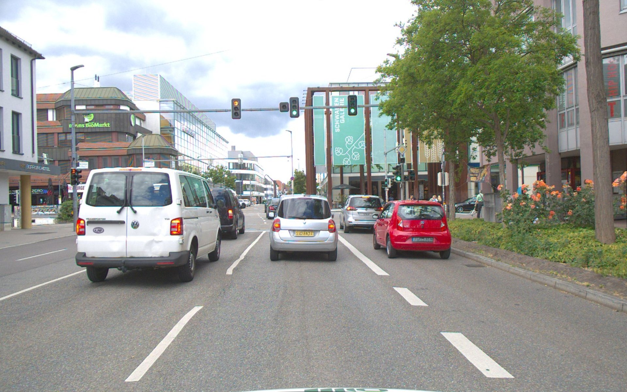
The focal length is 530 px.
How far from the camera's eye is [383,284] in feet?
30.2

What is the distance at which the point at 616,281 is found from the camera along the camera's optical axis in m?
8.35

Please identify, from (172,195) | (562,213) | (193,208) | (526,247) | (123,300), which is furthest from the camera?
(562,213)

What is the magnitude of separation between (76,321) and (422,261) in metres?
8.22

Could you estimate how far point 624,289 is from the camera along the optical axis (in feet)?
26.3

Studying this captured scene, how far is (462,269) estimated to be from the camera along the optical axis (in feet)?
37.7

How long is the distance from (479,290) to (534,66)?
7.87 meters

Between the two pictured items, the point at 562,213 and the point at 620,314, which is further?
the point at 562,213

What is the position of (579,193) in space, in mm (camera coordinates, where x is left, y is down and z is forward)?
(-6779, 24, 13686)

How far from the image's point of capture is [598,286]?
849 centimetres

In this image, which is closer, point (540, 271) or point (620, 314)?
point (620, 314)

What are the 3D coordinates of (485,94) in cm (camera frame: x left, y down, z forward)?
(-470, -262, 1485)

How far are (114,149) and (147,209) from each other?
61214mm

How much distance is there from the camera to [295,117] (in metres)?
27.7

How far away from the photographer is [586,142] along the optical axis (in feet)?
76.3

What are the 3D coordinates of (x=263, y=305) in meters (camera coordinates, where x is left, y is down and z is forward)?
(0.79, 1.53, 7.52)

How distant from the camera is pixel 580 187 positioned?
13476mm

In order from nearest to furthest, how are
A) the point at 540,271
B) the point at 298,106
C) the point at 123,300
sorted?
the point at 123,300 < the point at 540,271 < the point at 298,106

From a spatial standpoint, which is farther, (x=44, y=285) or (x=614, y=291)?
(x=44, y=285)

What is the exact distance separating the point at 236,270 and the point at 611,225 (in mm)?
9224

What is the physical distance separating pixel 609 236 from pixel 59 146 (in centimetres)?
7198

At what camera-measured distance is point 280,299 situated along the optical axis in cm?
795

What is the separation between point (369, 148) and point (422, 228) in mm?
45469
